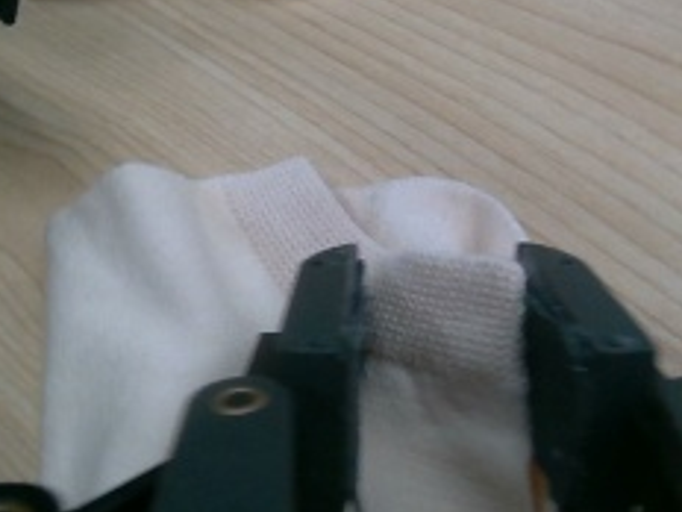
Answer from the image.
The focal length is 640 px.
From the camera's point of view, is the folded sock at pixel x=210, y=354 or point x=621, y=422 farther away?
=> the folded sock at pixel x=210, y=354
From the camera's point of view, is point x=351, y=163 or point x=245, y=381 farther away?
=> point x=351, y=163
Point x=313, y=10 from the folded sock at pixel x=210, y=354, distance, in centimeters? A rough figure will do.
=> 11 cm
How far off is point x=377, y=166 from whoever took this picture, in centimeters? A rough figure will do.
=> 14 cm
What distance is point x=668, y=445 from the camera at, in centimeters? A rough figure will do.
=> 6 cm
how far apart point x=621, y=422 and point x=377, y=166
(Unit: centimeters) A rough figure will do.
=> 9 cm
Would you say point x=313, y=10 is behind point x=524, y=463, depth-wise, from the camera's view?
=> yes
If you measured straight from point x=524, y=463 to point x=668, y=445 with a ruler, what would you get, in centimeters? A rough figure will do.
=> 2 cm
